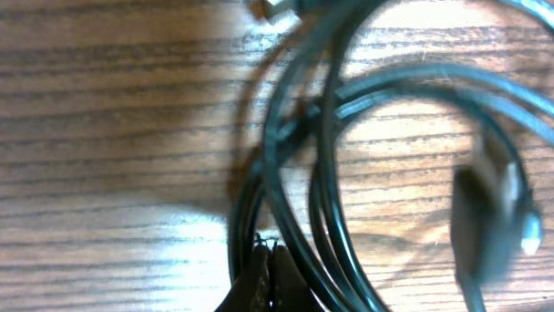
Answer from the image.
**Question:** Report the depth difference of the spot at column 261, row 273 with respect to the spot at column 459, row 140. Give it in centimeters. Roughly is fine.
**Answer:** -4 cm.

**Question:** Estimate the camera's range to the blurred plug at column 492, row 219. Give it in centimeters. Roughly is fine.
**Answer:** 13 cm.

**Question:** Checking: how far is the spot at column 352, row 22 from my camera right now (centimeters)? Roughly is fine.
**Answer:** 8 cm.

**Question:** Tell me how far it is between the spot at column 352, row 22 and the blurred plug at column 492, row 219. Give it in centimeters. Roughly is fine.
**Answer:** 11 cm.

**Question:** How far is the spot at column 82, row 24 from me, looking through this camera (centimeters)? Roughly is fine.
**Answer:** 7 cm.

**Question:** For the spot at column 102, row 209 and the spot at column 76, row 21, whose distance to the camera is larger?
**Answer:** The spot at column 102, row 209.

